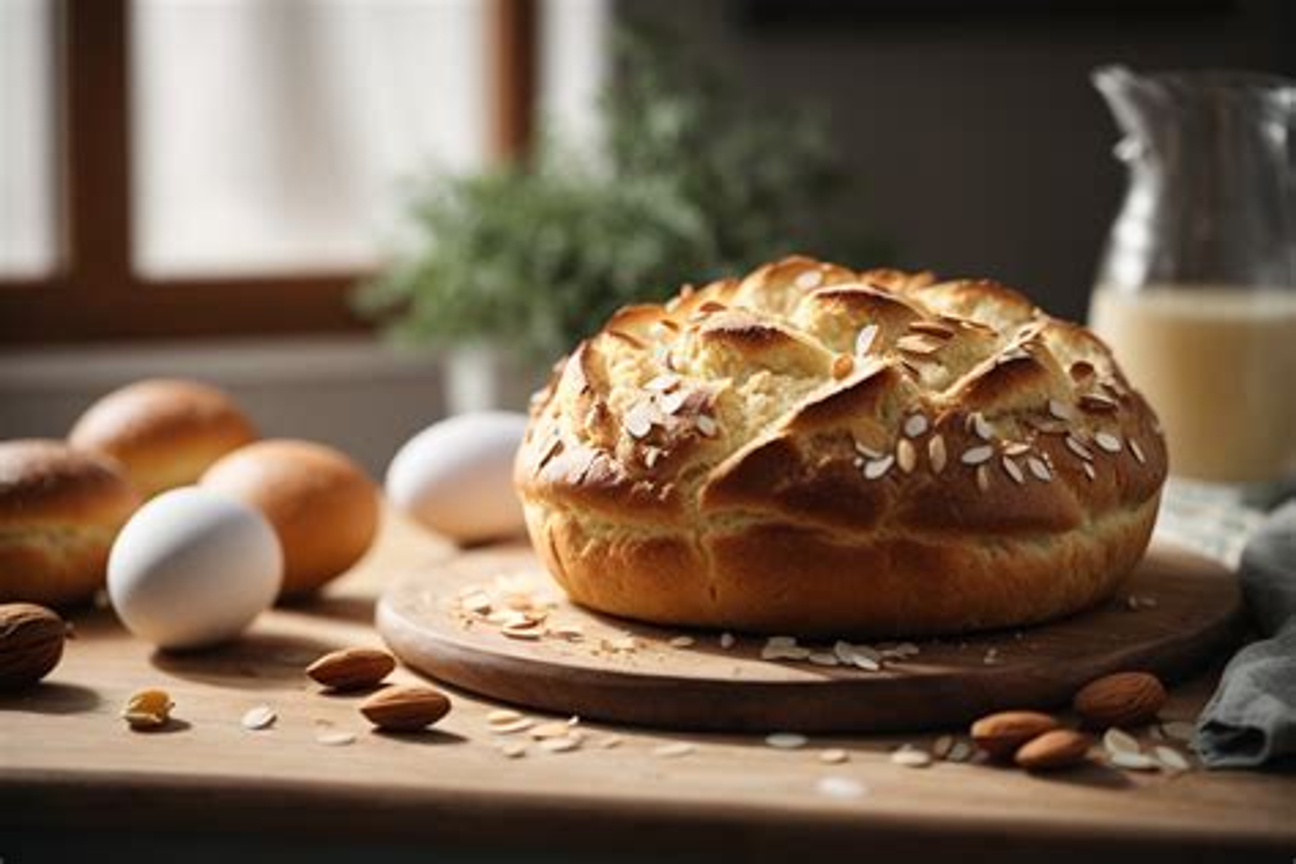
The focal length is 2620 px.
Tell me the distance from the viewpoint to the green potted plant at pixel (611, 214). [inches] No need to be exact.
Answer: Approximately 50 inches.
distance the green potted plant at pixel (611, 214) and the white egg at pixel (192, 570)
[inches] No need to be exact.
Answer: It's about 22 inches.
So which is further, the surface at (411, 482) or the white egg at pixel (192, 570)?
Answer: The surface at (411, 482) sits farther back.
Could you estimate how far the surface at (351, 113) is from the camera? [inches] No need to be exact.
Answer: That's 61 inches.
